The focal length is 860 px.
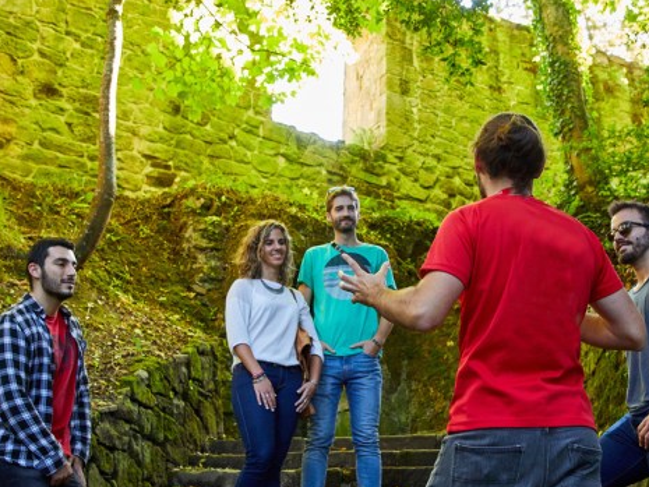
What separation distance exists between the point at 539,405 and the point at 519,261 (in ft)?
1.16

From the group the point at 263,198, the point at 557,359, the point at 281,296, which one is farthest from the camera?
the point at 263,198

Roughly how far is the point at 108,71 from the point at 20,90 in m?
2.62

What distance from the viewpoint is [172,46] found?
884 cm

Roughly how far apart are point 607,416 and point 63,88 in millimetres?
7002

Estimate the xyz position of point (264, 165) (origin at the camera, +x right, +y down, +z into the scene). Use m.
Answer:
(-0.76, -0.99, 10.96)

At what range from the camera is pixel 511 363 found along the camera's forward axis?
82.4 inches

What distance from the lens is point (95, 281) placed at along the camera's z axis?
301 inches

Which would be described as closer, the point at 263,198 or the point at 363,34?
the point at 263,198

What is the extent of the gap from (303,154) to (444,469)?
945 centimetres

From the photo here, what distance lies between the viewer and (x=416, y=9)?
23.1 ft

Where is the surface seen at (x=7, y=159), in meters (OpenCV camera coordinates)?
(-3.38, -0.89, 9.25)

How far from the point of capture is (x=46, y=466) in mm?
3275

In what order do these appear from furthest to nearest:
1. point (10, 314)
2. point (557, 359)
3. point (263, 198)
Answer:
point (263, 198), point (10, 314), point (557, 359)

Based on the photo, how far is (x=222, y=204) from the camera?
29.7ft

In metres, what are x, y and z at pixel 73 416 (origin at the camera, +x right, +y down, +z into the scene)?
(-1.06, 0.73, 3.66)

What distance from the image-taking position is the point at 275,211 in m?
8.85

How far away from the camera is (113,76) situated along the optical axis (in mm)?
7350

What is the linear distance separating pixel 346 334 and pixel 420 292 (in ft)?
7.93

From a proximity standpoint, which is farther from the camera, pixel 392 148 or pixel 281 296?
pixel 392 148

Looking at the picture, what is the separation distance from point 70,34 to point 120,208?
87.5 inches

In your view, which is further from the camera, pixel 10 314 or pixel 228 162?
pixel 228 162

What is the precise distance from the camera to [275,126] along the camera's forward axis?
1118 centimetres
